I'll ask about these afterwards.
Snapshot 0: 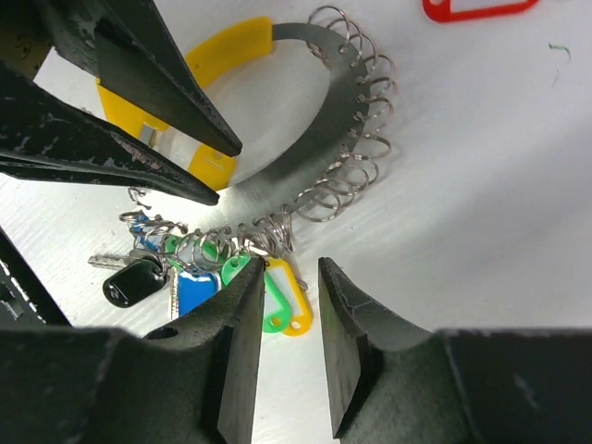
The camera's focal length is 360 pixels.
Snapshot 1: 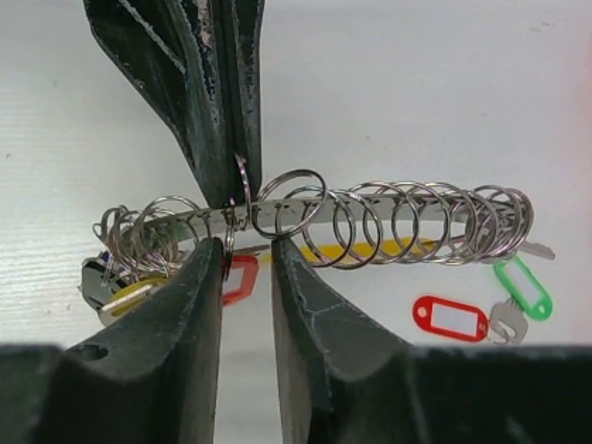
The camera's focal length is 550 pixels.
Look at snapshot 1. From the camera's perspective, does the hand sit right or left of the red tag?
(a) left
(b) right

(a) left

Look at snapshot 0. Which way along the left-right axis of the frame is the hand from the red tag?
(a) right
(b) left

(b) left

